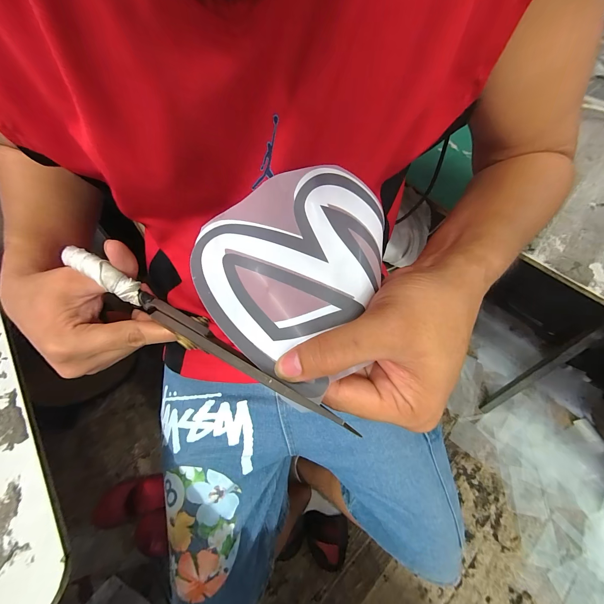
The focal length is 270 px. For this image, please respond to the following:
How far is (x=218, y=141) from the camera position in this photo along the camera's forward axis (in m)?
0.202

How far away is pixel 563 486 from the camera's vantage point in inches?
33.68

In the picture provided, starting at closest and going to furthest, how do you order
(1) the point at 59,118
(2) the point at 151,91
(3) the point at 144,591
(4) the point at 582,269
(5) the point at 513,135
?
(2) the point at 151,91 < (1) the point at 59,118 < (5) the point at 513,135 < (4) the point at 582,269 < (3) the point at 144,591

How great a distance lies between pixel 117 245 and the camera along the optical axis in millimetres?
184

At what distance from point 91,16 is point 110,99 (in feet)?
0.126

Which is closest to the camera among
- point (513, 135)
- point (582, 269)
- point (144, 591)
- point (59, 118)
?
point (59, 118)

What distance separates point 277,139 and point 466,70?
145 mm

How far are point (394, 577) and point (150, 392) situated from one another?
96.9 centimetres

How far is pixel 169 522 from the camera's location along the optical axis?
0.342 meters

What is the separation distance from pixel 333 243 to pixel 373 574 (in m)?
0.996

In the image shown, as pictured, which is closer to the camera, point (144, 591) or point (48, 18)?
point (48, 18)

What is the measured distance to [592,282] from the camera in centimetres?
35.1

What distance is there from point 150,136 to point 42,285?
0.134m

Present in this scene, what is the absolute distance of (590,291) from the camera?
34.7 centimetres

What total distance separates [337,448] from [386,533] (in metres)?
0.163

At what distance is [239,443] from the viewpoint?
349 mm

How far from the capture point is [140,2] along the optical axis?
141 millimetres

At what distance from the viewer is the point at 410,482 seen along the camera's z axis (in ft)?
1.193

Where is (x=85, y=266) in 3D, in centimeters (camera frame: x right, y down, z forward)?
(-14.8, -2.4, 18.4)

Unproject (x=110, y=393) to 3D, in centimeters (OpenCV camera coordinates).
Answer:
(-71.0, 34.0, 100.3)

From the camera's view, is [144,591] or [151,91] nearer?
[151,91]

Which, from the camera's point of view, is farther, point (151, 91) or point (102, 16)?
point (151, 91)

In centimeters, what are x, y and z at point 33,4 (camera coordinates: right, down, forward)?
(-14.1, -15.7, 14.2)
